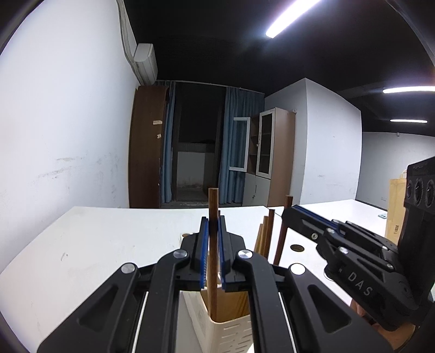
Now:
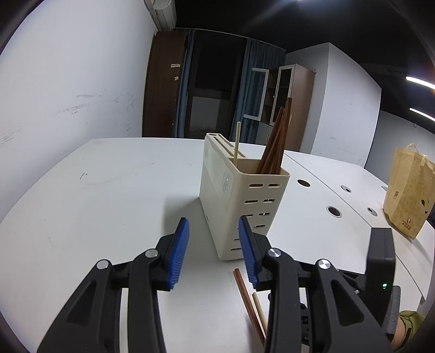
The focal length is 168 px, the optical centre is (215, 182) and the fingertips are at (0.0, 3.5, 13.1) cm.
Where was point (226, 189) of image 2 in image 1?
[200, 324]
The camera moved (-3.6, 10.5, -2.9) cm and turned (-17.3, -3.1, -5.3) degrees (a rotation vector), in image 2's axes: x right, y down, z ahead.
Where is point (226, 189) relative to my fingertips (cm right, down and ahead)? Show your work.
Same point in image 1: (200, 324)
Lens distortion: too large to triangulate
Depth by eye ≈ 22.6 cm
Right of the camera = (x - centre x) × depth / focal length = (226 - 215) × 22.6 / 168 = 1.5 cm
Down from the camera = (y - centre y) × depth / focal length = (189 - 182) × 22.6 / 168 = 0.9 cm
Offset = (right, down, depth) - fingertips = (1.5, 0.9, 22.6) - (0.0, 3.5, 13.1) = (1.5, -2.6, 9.5) cm
Would the fingertips close on that exact spot? no
